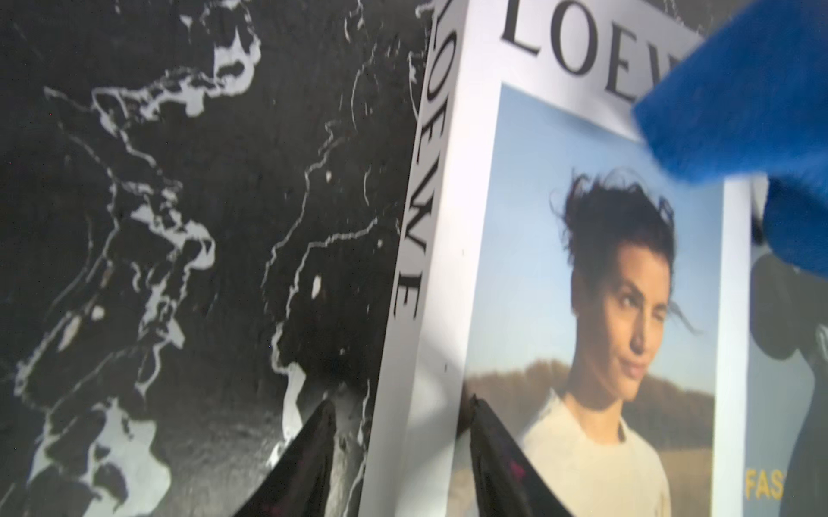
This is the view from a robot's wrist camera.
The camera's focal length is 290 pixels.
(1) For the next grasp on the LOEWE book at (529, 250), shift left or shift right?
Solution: right
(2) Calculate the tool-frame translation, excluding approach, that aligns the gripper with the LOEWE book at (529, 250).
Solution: right by 4.4 cm / up by 4.2 cm
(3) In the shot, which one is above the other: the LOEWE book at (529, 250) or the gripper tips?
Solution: the LOEWE book at (529, 250)
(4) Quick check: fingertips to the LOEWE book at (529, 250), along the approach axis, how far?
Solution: 3.0 cm
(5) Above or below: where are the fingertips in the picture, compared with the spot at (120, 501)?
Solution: above
